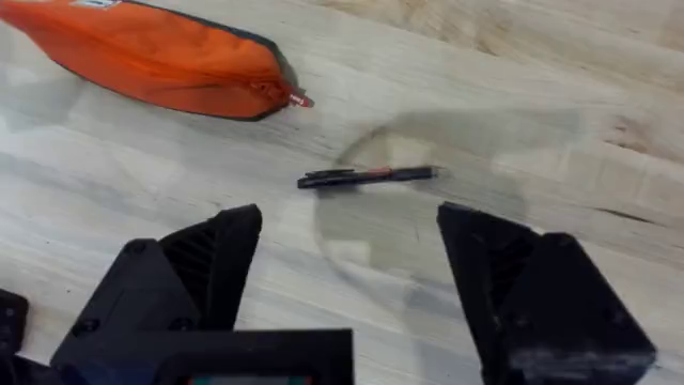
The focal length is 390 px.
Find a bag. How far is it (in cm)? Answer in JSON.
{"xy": [188, 64], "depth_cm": 29.7}
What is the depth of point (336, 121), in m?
0.373
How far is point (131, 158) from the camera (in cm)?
39.8
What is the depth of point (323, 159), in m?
0.379
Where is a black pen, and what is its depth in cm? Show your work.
Location: (328, 178)
Opposite edges: (298, 181), (436, 170)
Size in pixels = √((436 − 298)² + (181 − 170)²) = 138 px
Real size ≈ 13.2 cm
Depth = focal length × real size / size in pixels = 390 × 13.2 / 138 = 37.3 cm
